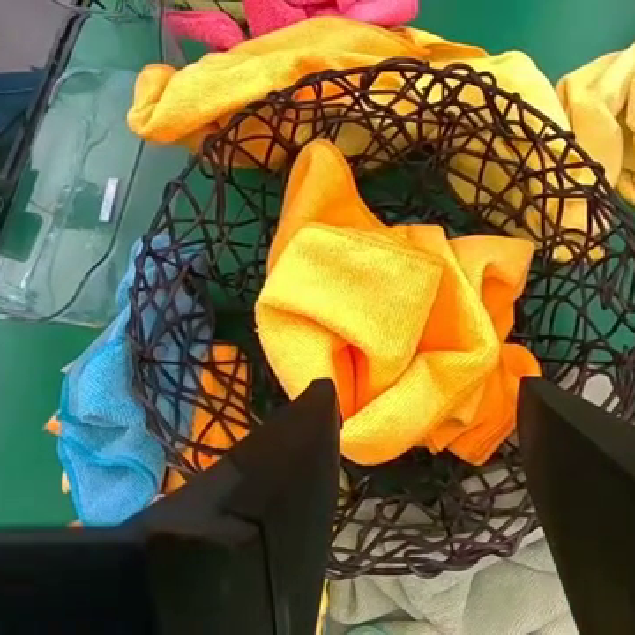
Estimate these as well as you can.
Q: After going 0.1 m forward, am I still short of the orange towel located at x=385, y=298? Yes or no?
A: yes
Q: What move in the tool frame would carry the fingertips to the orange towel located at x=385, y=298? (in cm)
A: 0.3 left, 5.0 down and 21.4 forward
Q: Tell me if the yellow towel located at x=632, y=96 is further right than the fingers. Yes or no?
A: yes
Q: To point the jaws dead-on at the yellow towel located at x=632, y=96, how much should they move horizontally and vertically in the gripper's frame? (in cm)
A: 17.8 right and 6.0 up
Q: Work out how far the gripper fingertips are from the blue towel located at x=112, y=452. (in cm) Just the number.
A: 32.3
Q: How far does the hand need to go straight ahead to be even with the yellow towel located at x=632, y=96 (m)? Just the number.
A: 0.344
